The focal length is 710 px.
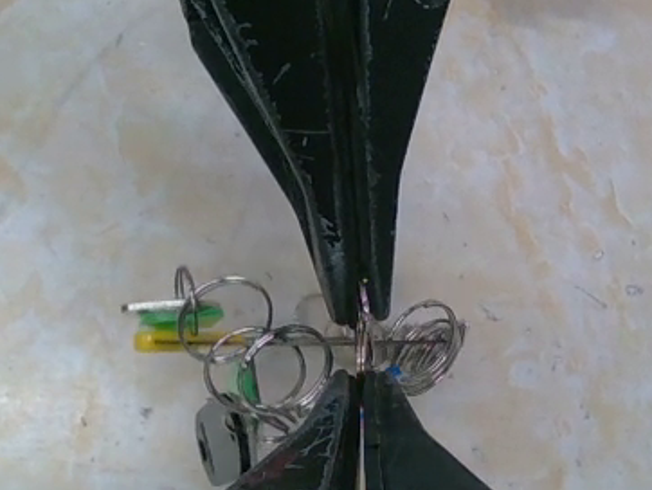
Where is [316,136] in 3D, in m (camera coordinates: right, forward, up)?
(-0.002, 0.126, 0.019)

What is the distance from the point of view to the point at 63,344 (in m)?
0.262

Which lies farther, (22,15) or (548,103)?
(548,103)

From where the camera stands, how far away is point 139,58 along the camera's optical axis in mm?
300

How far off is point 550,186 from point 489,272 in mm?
58

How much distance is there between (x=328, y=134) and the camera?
12.7 centimetres

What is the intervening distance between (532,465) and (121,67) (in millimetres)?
239

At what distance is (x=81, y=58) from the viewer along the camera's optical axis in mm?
294

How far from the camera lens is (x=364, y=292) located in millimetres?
156

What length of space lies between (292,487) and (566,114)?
308mm

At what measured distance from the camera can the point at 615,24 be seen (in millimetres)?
374

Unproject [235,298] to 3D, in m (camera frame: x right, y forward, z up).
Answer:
(-0.035, 0.282, -0.021)

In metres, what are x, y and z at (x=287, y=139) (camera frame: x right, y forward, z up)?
(-0.007, 0.126, 0.018)

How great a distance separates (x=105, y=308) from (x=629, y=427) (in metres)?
0.233

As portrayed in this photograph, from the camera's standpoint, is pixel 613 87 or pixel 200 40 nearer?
pixel 200 40

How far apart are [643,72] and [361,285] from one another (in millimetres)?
289

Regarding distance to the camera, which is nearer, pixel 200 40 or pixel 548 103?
pixel 200 40

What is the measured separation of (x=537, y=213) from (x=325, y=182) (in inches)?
8.66

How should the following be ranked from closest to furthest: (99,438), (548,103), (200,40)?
(200,40) < (99,438) < (548,103)

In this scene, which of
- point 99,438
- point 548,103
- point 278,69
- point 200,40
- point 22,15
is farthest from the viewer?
point 548,103

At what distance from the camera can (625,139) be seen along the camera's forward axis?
1.164 feet

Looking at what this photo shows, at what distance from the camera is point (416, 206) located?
314 millimetres

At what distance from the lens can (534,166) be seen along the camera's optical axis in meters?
0.336
